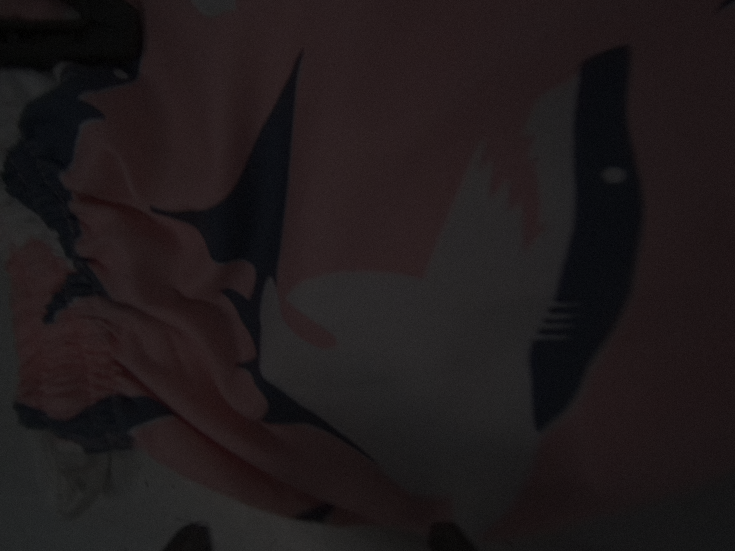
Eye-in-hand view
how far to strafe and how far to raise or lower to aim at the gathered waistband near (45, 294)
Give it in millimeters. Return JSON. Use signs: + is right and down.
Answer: {"right_mm": -89, "down_mm": -31}
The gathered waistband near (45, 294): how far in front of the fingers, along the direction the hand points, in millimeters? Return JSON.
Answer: {"answer_mm": 57}
